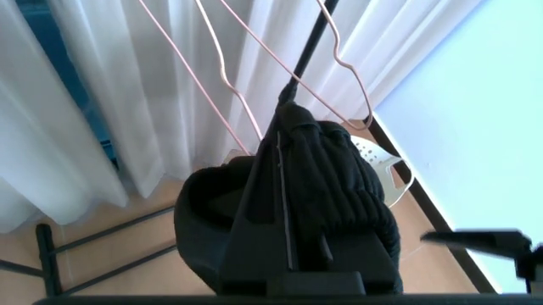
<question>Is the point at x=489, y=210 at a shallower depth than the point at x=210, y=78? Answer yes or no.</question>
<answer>no</answer>
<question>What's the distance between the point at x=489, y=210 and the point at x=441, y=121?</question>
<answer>about 0.47 m</answer>
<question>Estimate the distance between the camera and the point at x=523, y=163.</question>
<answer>about 1.11 m</answer>
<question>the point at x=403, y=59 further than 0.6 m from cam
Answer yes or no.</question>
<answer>yes</answer>
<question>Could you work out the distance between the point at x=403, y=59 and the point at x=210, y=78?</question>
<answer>about 0.94 m</answer>
